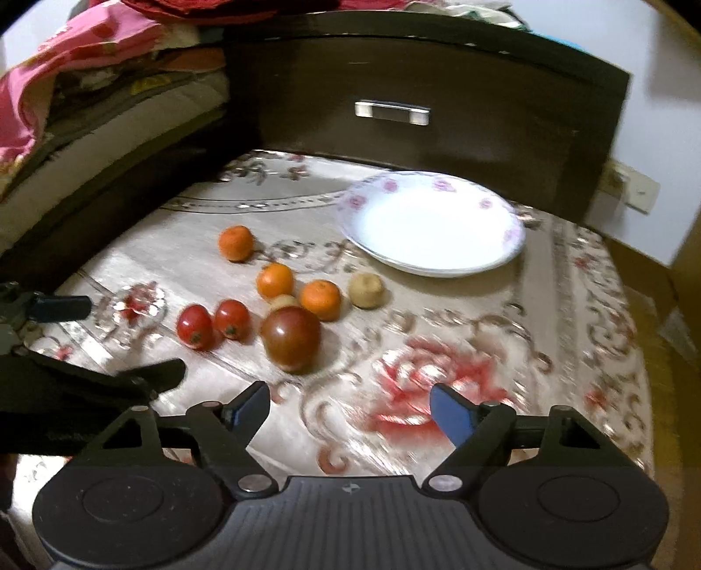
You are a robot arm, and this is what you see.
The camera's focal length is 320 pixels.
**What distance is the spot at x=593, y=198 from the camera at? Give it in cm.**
30.4 cm.

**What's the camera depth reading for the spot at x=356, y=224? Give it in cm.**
30.7 cm.

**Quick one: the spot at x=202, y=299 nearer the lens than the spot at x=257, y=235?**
Yes.

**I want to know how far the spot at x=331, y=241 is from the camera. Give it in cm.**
31.7 cm.

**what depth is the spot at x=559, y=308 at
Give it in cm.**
24.9 cm.

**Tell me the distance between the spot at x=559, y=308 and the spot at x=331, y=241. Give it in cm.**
22.8 cm.

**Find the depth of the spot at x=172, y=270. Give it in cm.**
28.7 cm.

